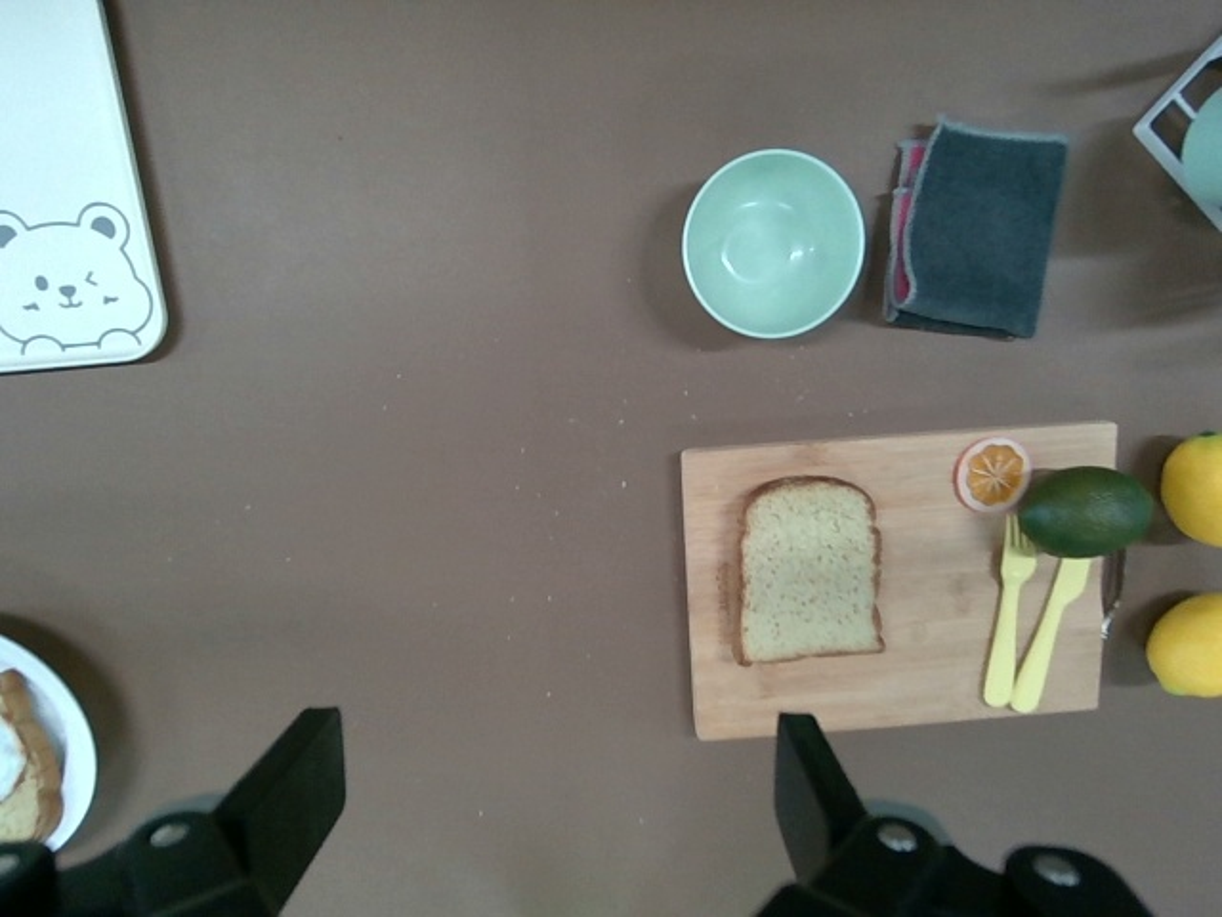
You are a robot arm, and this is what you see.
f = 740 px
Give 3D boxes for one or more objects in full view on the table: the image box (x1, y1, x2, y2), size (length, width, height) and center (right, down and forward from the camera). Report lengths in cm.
dark green cloth: [886, 120, 1067, 338]; [14.1, 10.7, 3.5]; [26.0, -16.0, 51.8] cm
mint green bowl: [682, 149, 865, 338]; [11.8, 11.5, 5.0]; [10.9, -14.6, 51.2] cm

